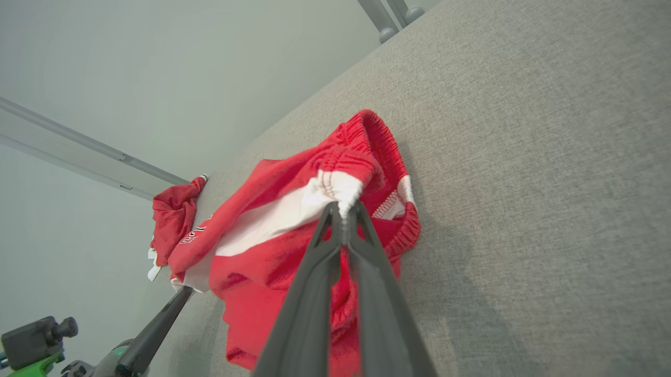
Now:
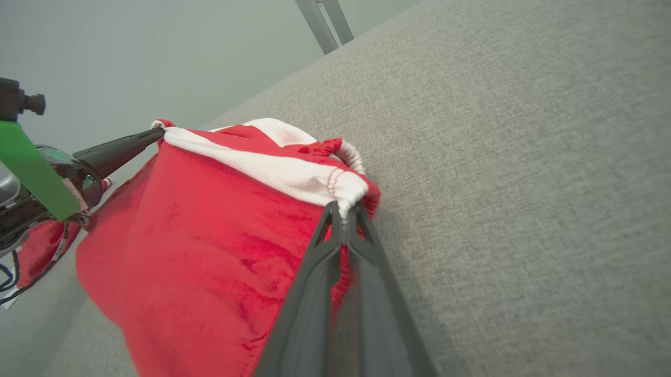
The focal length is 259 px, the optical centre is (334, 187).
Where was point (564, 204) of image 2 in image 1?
[596, 249]
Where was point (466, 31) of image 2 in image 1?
[525, 37]
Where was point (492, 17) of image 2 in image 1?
[555, 18]
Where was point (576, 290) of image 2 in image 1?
[592, 322]
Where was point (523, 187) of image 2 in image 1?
[563, 229]
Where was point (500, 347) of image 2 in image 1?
[526, 356]
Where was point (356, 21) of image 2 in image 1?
out of view
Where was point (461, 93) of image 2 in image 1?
[514, 121]
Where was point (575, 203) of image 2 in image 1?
[605, 250]
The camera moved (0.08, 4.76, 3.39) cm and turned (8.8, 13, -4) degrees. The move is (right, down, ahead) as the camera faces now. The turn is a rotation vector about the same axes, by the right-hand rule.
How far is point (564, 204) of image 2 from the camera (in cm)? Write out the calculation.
In image 1: (596, 249)
Lens distortion: too large to triangulate
Depth by eye ≈ 9.5 cm
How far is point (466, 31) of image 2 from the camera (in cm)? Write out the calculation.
In image 1: (525, 37)
Lens distortion: too large to triangulate
Depth by eye ≈ 19.0 cm
